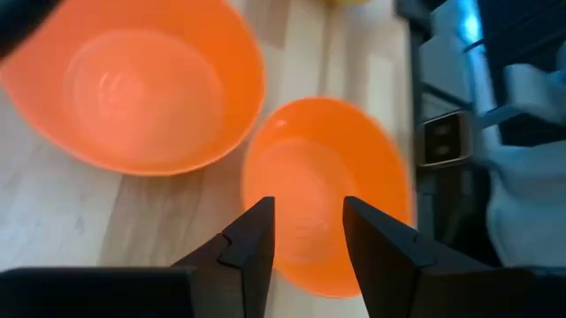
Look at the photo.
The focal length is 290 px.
**Question:** How far must the arm move sideways so the gripper is aligned with the plain orange mini bowl @ (133, 79)?
[A] right 10.4 centimeters [B] left 10.4 centimeters
**Answer:** B

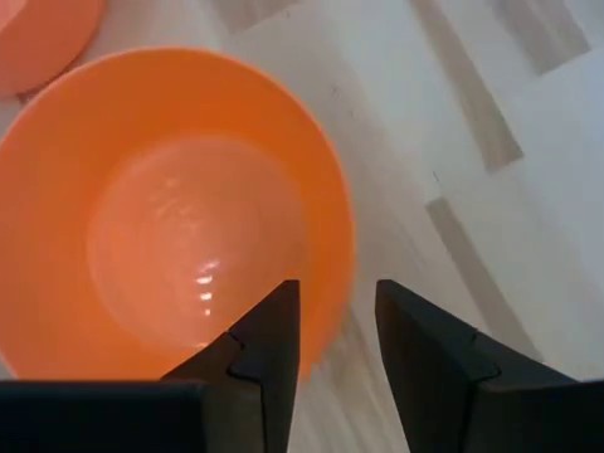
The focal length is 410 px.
**Question:** How far must the arm move sideways so the gripper is aligned with the plain orange mini bowl @ (162, 205)?
[A] right 6.7 centimeters [B] left 6.7 centimeters
**Answer:** B

